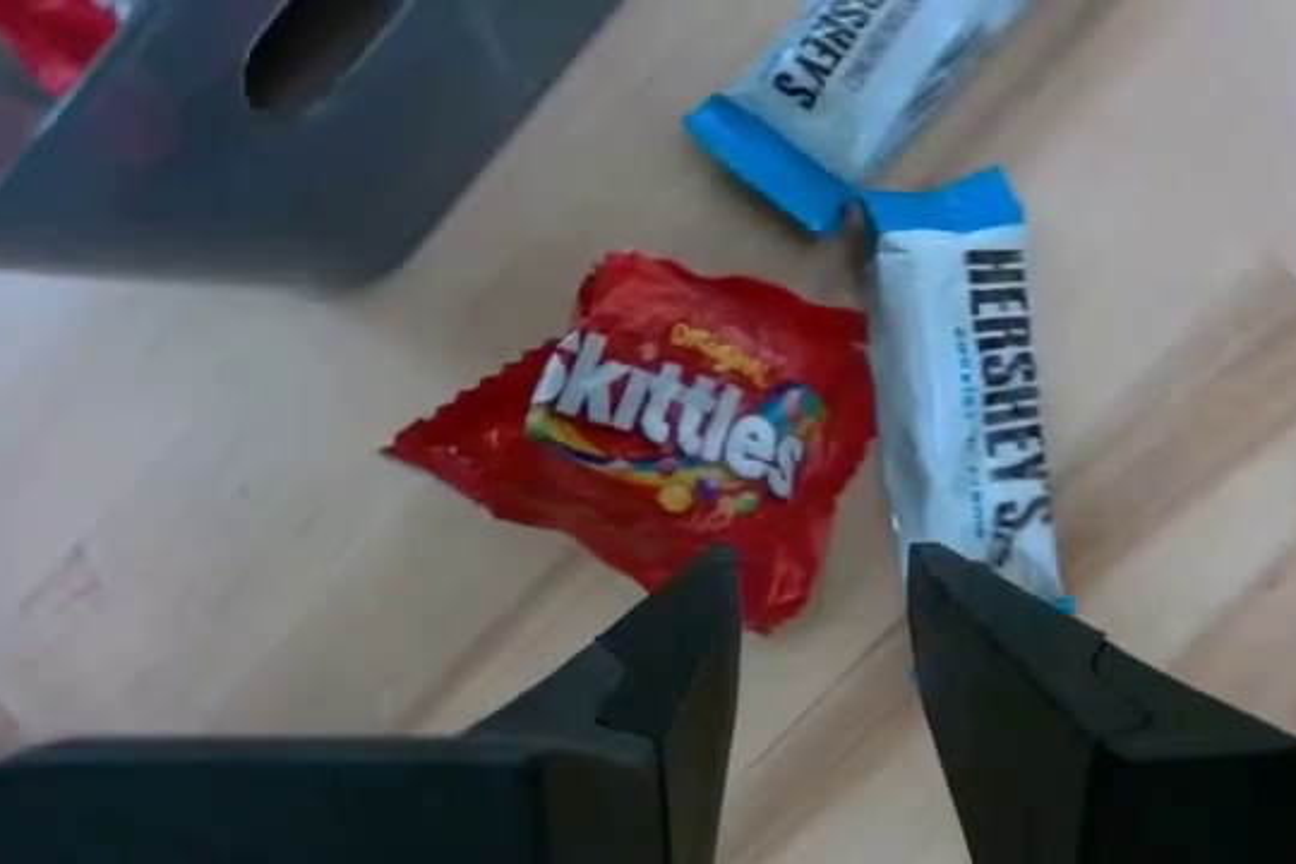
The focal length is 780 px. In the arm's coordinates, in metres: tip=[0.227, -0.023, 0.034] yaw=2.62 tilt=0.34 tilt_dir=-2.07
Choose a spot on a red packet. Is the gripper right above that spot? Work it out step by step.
Red packet: at (666, 433)
Spot straight below the gripper: (813, 542)
Error right in the image: about -0.025 m
Error up in the image: about 0.020 m
Image right, in the arm's axes = (cos(yaw), sin(yaw)) = (cos(2.62), sin(2.62)) = (-0.867, 0.498)
Image up, in the arm's axes = (-sin(yaw), cos(yaw)) = (-0.498, -0.867)
Move = error right * image right + error up * image up = -0.025 * (-0.867, 0.498) + 0.020 * (-0.498, -0.867) = (0.012, -0.030) m
Target = tip + move = (0.227, -0.023) + (0.012, -0.030) = (0.239, -0.053) m
Distance to move = sqrt(0.012^2 + (-0.030)^2) = 0.032 m
Lined up (within 0.02 m)? 0.032 >= 0.02, so no
